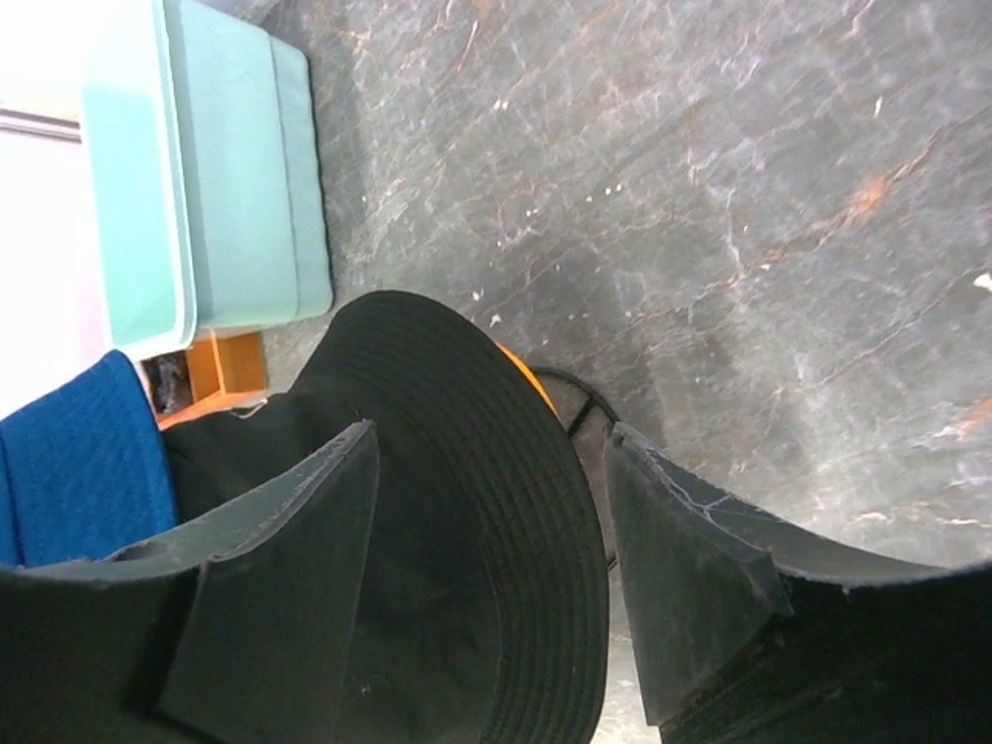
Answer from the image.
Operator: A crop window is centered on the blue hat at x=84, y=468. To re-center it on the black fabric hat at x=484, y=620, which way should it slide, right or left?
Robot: right
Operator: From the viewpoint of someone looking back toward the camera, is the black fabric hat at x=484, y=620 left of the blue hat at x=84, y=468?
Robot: yes
